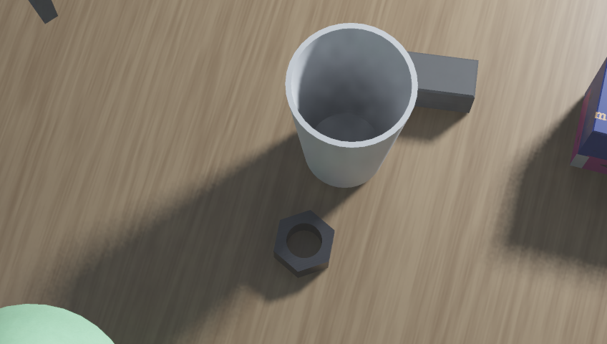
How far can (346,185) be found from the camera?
0.786 meters

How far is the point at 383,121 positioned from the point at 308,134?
0.315 feet

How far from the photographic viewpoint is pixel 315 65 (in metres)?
0.729

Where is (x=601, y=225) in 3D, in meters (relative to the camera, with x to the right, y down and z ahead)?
(0.175, 0.031, 0.788)

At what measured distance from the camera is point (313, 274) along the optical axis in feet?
2.555

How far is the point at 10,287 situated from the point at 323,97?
21.1 centimetres

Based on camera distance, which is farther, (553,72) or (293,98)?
(553,72)

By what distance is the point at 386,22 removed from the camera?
32.45 inches

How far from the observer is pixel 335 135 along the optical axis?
79.9cm

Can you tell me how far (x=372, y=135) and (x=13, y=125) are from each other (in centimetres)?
21.5

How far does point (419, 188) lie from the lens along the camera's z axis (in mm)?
794

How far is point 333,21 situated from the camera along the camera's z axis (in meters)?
0.824

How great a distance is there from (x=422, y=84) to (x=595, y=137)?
0.105 m

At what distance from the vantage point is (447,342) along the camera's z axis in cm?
76.8

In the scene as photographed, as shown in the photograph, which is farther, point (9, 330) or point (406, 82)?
point (406, 82)

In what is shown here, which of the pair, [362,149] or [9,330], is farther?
[362,149]

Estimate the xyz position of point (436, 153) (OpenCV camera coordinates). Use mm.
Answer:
(79, -11, 800)
